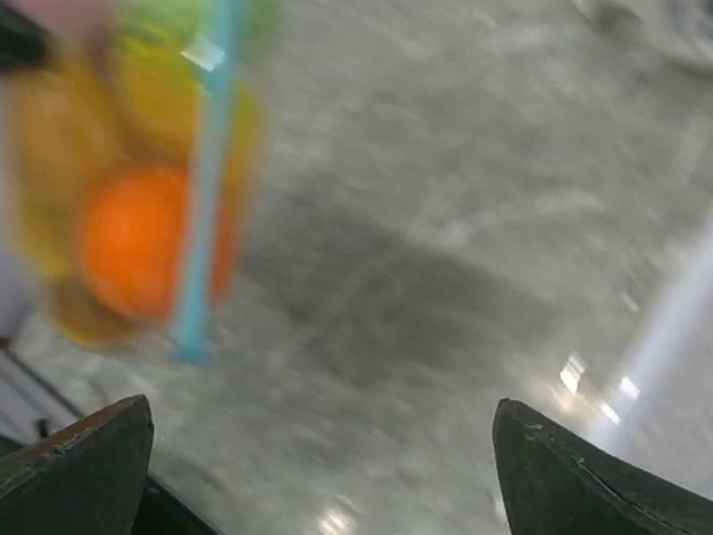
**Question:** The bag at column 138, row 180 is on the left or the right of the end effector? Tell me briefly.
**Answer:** Left, as far as I can tell.

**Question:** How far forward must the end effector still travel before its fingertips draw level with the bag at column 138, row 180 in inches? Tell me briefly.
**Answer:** Estimated 5.6in.

